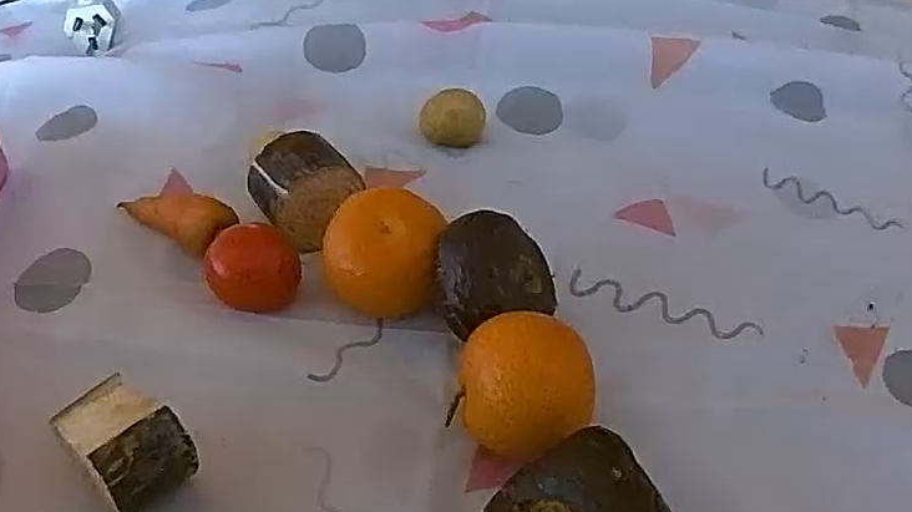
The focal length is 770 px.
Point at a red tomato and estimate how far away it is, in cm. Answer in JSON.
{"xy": [249, 264], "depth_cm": 23.5}
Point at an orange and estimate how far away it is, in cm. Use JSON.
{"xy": [381, 242], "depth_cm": 22.7}
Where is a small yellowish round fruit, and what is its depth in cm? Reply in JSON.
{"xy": [450, 117], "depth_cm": 30.7}
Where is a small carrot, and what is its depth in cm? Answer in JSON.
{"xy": [194, 219], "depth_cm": 25.5}
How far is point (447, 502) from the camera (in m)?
0.192
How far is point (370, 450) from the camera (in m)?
0.204
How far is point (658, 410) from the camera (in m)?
0.213
